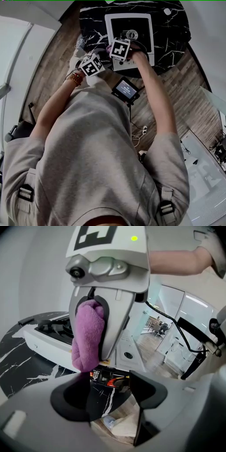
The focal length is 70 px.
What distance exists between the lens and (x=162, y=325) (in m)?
3.135

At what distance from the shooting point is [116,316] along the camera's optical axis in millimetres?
83

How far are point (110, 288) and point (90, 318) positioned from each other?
0.049 metres

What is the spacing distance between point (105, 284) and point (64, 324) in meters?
0.155

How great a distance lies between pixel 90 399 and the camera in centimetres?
10.7

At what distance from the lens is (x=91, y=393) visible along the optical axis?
11.9cm

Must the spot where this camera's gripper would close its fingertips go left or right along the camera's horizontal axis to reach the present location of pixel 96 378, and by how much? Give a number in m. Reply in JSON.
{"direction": "left", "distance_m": 0.036}

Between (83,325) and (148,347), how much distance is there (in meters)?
2.419

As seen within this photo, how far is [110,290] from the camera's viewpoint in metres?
0.075

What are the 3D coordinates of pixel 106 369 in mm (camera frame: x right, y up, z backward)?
(-11, -51, -105)

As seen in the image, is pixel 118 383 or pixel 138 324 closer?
pixel 118 383

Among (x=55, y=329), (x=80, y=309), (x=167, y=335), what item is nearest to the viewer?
(x=80, y=309)

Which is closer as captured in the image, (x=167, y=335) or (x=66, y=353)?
(x=66, y=353)

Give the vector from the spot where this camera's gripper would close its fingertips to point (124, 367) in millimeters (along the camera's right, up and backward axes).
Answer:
(16, 1, -6)

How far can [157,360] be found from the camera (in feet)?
5.283

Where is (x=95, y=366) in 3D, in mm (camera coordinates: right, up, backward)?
(-29, -44, -100)

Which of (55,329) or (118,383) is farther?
(55,329)

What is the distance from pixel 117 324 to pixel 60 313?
62.7 centimetres

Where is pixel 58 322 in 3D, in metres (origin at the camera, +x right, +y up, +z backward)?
(-0.148, 0.046, -0.145)

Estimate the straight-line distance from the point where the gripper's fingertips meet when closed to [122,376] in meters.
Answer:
0.019

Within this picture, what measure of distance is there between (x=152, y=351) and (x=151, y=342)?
71.8 centimetres

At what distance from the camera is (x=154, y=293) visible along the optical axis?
64.21 inches

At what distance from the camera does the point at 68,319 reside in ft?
0.674

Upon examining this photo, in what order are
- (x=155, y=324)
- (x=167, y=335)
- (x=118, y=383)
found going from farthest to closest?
(x=155, y=324), (x=167, y=335), (x=118, y=383)

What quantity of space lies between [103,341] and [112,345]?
1.4 cm

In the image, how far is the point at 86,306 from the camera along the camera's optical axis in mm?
66

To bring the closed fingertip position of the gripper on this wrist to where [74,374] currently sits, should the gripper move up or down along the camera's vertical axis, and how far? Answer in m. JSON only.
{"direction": "up", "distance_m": 0.018}
